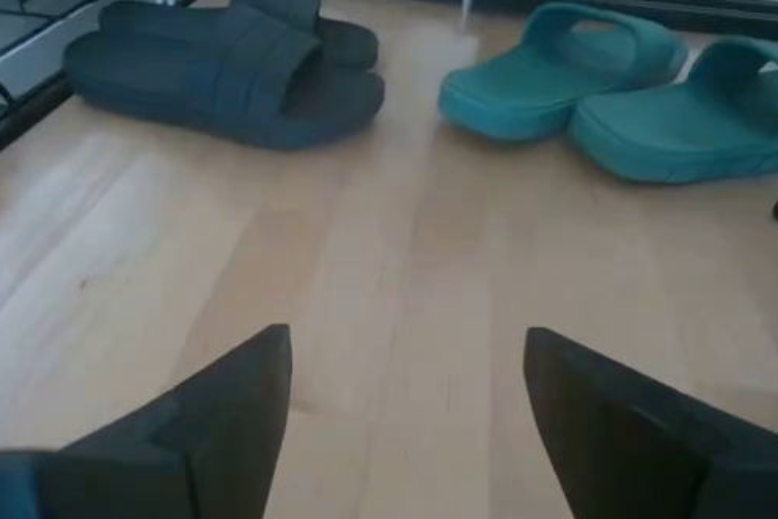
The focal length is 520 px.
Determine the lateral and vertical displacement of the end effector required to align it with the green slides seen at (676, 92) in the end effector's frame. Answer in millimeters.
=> right by 223, then up by 53
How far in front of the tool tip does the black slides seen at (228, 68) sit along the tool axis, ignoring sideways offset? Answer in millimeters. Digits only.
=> 270
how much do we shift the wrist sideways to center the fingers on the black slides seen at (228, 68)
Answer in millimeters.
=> left by 100
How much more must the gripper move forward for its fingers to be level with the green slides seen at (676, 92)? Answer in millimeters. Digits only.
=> 311
